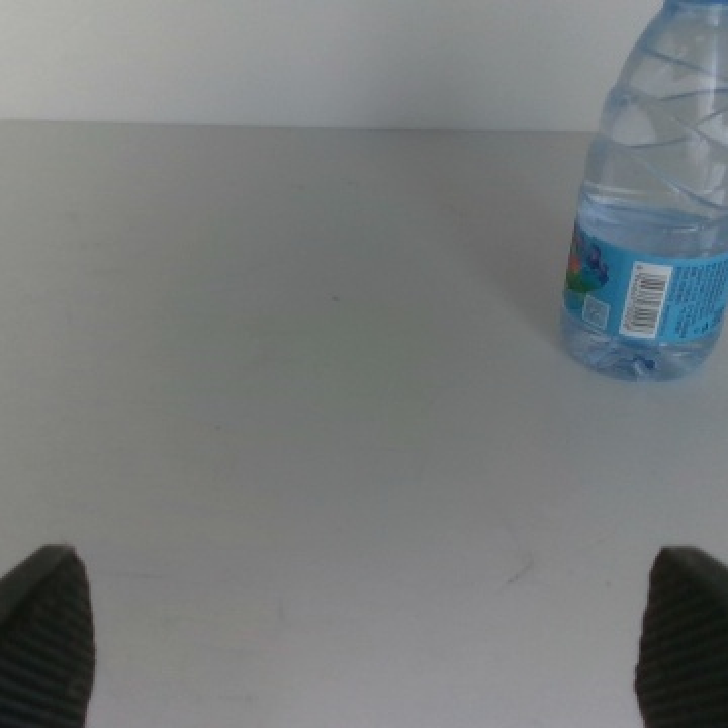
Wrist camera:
1. With 16 cm more along my pointing direction, would I still be short of the bottle?
yes
2. left or right of the gripper, the bottle?
right
3. How far is the bottle displaced vertically from the end effector's aim, in the end effector frame? Use centimetres.
up by 2.8
